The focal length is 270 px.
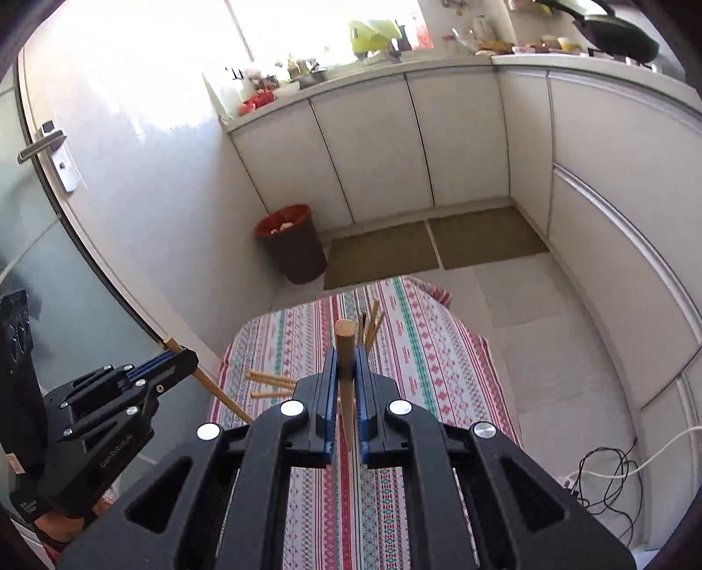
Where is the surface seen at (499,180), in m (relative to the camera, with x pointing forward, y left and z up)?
(1.062, -0.727, 0.518)

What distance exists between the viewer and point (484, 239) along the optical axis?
42.00 inches

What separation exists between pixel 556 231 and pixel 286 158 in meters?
1.149

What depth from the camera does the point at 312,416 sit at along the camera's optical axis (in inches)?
2.92

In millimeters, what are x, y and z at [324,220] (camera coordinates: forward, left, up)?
(1317, 111, 344)

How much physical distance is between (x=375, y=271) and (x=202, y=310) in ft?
2.317

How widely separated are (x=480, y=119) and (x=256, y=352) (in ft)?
3.950

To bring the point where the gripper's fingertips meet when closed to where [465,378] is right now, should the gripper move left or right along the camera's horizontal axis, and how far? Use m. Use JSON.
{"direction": "right", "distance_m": 0.213}

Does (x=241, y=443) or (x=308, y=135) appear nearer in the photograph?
(x=241, y=443)

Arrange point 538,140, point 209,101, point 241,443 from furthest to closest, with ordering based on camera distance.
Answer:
point 209,101
point 538,140
point 241,443

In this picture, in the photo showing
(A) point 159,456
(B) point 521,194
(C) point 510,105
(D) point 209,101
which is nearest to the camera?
(A) point 159,456

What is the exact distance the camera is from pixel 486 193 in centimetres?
112.3

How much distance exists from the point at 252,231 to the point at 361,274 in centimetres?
51.8

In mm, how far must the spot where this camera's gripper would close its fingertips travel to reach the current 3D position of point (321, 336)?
492

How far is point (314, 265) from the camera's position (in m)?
1.199

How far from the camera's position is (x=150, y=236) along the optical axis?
0.580 meters

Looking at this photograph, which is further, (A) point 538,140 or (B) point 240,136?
(B) point 240,136

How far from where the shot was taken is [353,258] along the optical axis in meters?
1.260

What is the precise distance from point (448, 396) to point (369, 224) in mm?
1046

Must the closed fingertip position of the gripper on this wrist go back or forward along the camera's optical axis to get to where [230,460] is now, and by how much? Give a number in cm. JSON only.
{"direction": "back", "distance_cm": 7.3}

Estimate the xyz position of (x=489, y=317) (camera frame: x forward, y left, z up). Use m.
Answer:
(0.796, -0.470, -0.092)

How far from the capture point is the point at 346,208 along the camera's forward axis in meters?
1.262

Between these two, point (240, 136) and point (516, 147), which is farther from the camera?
point (240, 136)

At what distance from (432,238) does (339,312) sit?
2.422 ft

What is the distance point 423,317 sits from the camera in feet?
1.869

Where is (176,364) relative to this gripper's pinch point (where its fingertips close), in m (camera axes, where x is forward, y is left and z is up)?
(0.011, 0.107, -0.010)

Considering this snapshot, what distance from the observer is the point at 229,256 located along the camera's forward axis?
0.942 meters
